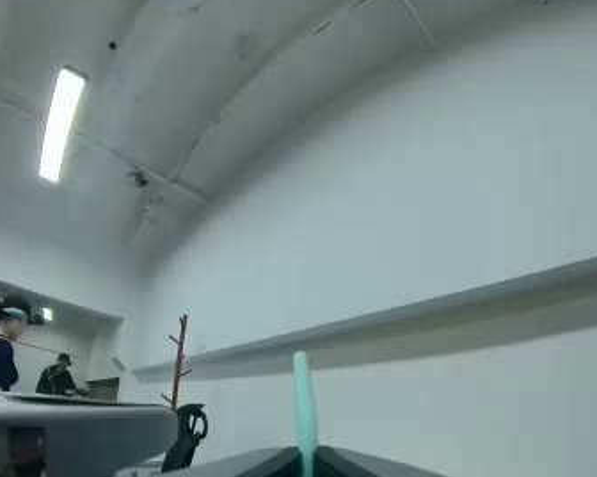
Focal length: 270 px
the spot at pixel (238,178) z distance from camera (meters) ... 2.4
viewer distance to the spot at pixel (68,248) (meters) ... 3.0
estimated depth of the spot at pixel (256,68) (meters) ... 1.9
